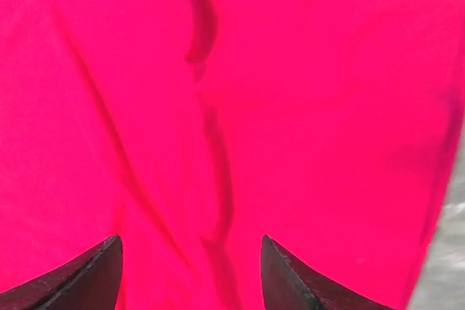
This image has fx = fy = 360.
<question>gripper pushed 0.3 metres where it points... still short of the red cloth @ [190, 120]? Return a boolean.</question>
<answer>false</answer>
